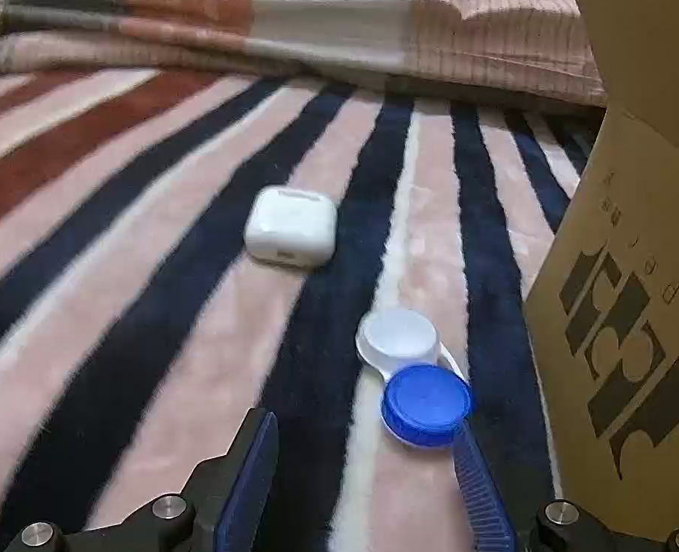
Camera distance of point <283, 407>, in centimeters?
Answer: ~14.8 centimeters
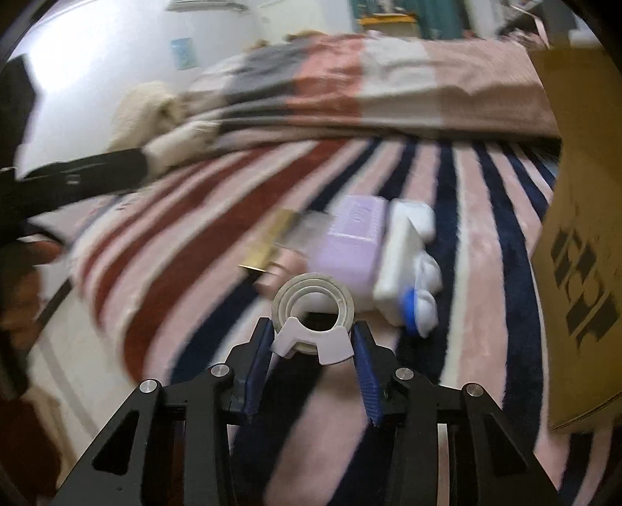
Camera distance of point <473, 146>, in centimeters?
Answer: ~36.8 centimeters
